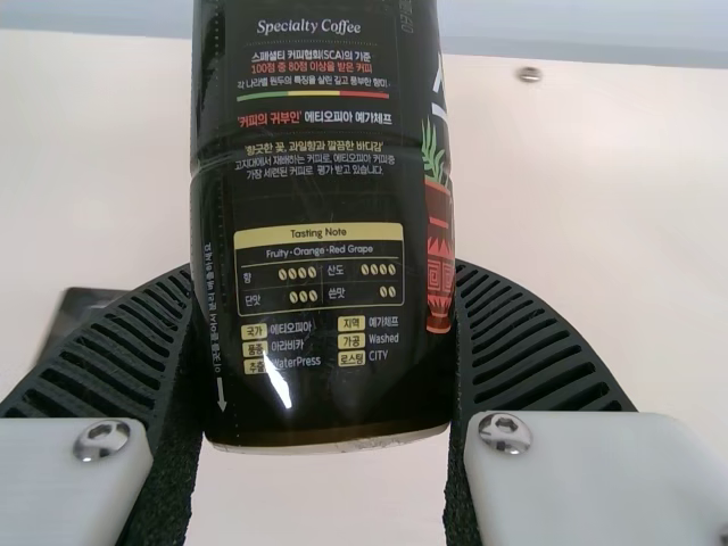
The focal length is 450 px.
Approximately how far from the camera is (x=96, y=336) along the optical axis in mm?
88

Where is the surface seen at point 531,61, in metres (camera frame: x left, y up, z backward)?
(-0.114, 0.144, -0.303)

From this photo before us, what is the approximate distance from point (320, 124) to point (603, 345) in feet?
0.623

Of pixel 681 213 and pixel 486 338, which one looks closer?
pixel 486 338

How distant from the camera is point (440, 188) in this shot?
0.313ft

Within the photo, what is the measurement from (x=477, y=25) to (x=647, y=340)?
261mm

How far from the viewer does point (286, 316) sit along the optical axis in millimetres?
84

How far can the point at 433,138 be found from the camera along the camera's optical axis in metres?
0.095

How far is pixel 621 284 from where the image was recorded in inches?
9.01

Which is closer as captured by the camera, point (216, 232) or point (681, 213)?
point (216, 232)

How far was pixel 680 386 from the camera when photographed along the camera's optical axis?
0.206 m

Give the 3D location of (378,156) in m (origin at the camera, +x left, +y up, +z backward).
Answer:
(-0.003, 0.023, -0.088)

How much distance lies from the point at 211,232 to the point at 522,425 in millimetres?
66

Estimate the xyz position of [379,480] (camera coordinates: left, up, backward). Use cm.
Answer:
(-0.6, -8.8, -18.8)

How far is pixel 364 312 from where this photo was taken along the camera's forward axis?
8.5cm

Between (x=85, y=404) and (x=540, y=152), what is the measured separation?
10.37 inches

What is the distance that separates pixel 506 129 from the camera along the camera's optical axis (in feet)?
0.905

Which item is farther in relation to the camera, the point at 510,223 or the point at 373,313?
the point at 510,223

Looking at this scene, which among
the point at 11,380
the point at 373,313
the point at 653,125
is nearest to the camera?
the point at 373,313

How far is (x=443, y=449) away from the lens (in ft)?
0.636

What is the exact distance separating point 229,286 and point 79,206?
22.1 cm

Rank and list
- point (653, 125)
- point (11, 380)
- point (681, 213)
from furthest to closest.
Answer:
point (653, 125), point (681, 213), point (11, 380)
